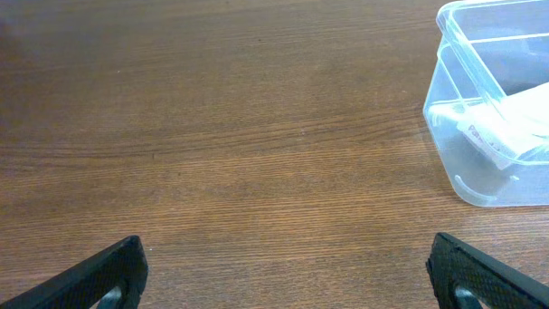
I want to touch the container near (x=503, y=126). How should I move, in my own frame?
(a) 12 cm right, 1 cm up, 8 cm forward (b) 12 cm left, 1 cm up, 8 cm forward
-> a
